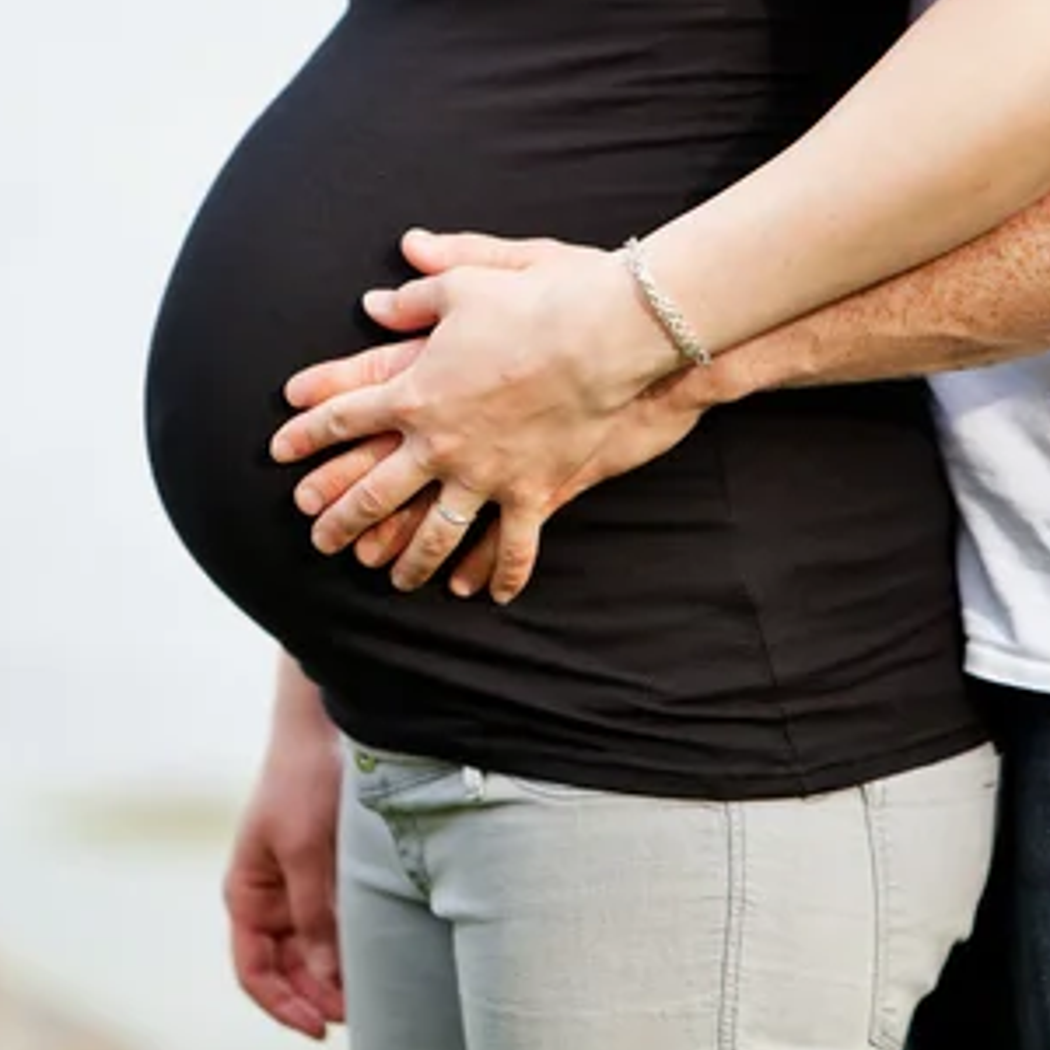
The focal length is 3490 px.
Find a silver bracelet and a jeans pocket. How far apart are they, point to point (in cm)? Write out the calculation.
Silver bracelet: at (663, 306), depth ~ 135.4 cm
Jeans pocket: at (925, 880), depth ~ 143.8 cm
Difference in the image plane ~ 25.9 cm
Depth difference = 143.8 - 135.4 = 8.4 cm
Total distance = sqrt(difference in the image plane**2 + depth difference**2) = sqrt(25.9**2 + 8.4**2) = 27.2 cm
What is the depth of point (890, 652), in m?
1.444
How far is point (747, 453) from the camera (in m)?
1.426
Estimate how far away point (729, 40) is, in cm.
142.5
